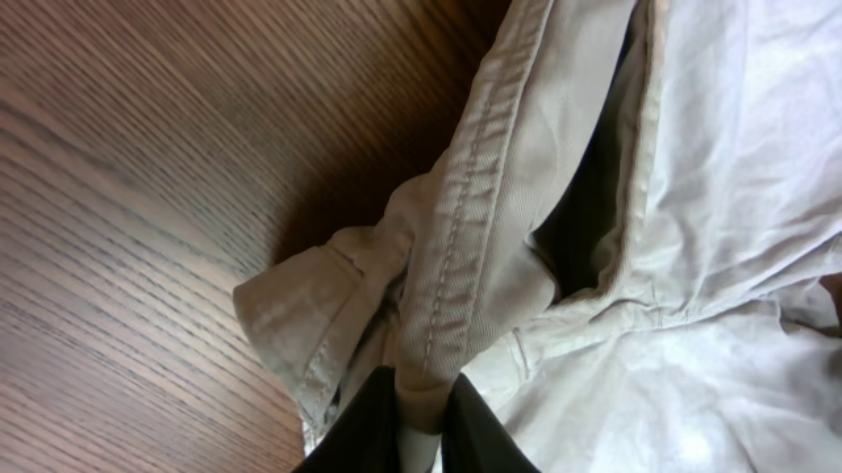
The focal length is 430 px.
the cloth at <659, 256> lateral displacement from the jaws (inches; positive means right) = +5
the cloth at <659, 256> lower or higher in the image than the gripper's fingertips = higher
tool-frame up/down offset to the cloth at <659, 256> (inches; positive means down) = +2
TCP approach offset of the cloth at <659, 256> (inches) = 6
